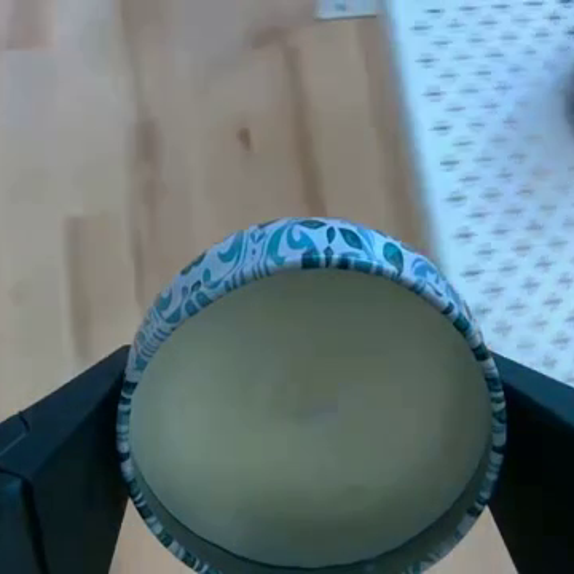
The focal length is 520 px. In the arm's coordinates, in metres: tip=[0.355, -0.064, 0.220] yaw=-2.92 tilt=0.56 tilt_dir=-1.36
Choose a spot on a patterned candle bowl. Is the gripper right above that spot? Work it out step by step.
Patterned candle bowl: pixel (313, 421)
Spot straight below the gripper: (308, 376)
Error right in the picture ~ -0.001 m
Error up in the picture ~ -0.009 m
Picture right, in the arm's axes = (cos(yaw), sin(yaw)) = (cos(-2.92), sin(-2.92)) = (-0.976, -0.220)
Picture up, in the arm's axes = (-sin(yaw), cos(yaw)) = (0.220, -0.976)
Move = error right * picture right + error up * picture up = -0.001 * (-0.976, -0.220) + (-0.009) * (0.220, -0.976) = (-0.001, 0.009) m
Goal = tip + move = (0.355, -0.064) + (-0.001, 0.009) = (0.354, -0.055) m
Distance to move = sqrt((-0.001)**2 + 0.009**2) = 0.009 m
Lined up (within 0.02 m)? 0.009 < 0.02, so yes
